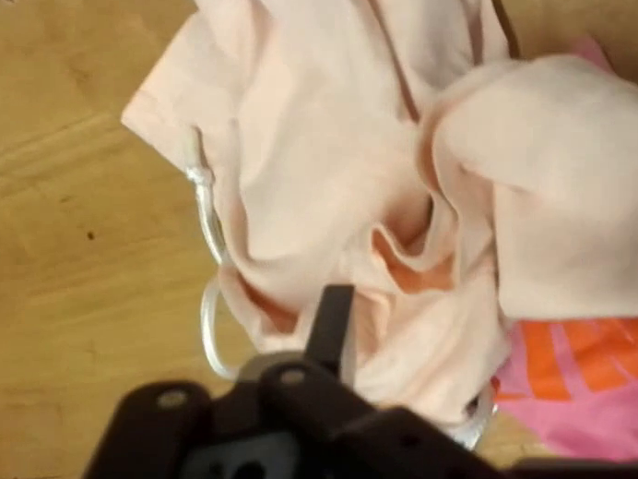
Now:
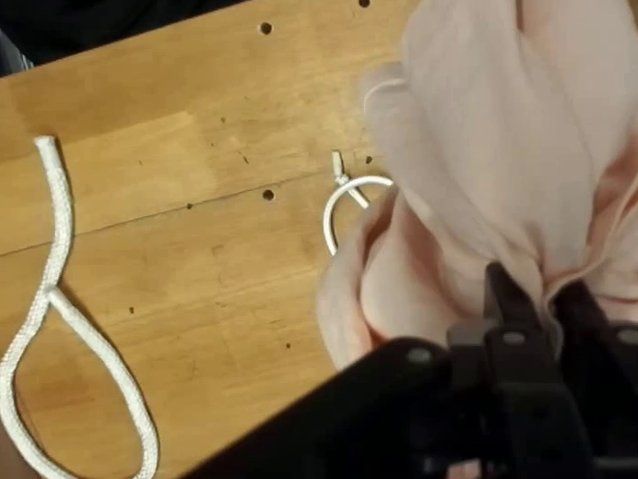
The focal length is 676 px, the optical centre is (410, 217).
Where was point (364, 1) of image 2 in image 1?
out of view
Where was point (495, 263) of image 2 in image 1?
moved
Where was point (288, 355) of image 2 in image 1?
[94, 250]
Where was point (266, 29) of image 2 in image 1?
out of view
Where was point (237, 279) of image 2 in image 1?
[2, 134]
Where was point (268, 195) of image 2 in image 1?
out of view
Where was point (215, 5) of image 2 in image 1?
out of view
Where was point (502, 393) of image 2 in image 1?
on the gripper
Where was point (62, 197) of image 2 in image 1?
out of view
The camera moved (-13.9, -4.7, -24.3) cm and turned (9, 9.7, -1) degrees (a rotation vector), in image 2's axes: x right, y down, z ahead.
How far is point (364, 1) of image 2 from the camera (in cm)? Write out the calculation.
In image 1: out of view, so can't triangulate
Estimated depth: about 51.2 cm
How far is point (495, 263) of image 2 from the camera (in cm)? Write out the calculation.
In image 1: it moved, so can't triangulate
Estimated depth: about 16.4 cm
